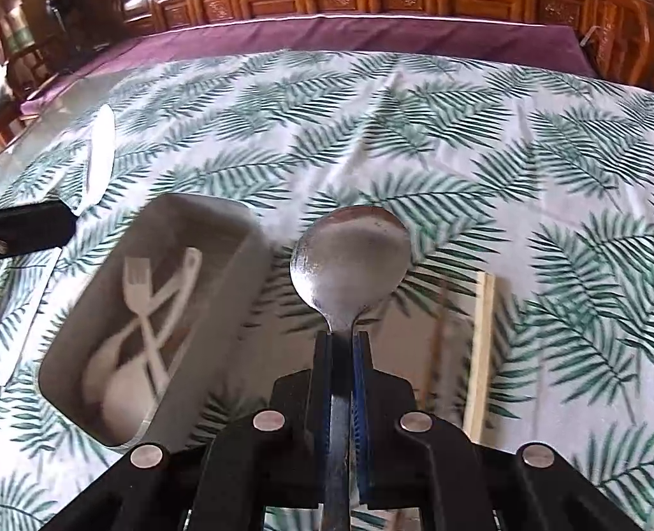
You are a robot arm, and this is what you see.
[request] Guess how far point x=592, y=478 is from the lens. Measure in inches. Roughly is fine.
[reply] 7 in
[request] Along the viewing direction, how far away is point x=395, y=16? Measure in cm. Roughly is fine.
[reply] 98 cm
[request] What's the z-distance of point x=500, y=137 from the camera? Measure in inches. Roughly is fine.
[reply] 16 in
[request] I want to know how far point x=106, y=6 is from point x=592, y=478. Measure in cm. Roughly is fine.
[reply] 221 cm
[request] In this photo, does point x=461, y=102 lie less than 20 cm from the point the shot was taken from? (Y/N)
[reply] N
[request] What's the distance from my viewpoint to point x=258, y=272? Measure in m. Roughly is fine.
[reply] 0.30 m
